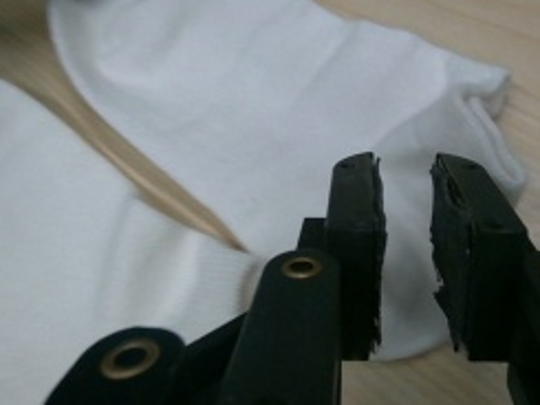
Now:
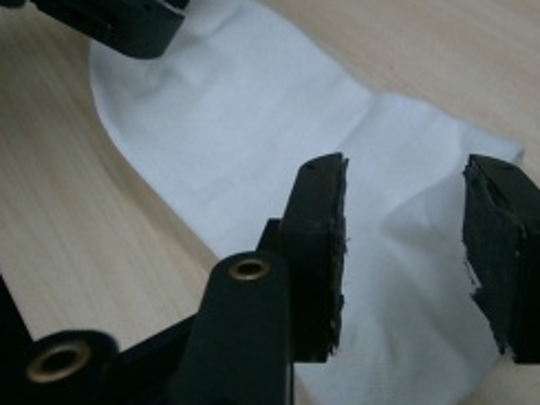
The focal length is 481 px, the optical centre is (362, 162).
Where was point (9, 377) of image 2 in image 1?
on the gripper
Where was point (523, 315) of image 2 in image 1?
on the gripper
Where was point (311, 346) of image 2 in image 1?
on the gripper
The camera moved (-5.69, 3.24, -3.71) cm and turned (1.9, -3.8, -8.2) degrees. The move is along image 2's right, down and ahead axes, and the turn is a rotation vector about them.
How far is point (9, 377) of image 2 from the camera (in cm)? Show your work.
Match in image 1: it moves with the camera, so can't triangulate
Depth by eye ≈ 5.3 cm
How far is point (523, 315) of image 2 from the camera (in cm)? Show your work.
Match in image 1: it moves with the camera, so can't triangulate
Depth by eye ≈ 7.3 cm
